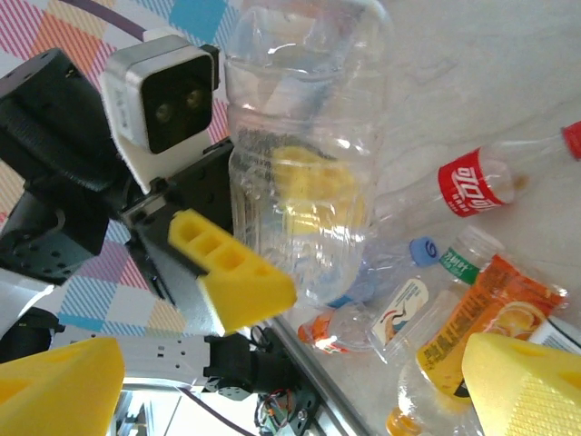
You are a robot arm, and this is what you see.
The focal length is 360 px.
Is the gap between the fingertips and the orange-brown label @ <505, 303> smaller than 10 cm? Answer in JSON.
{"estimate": false}
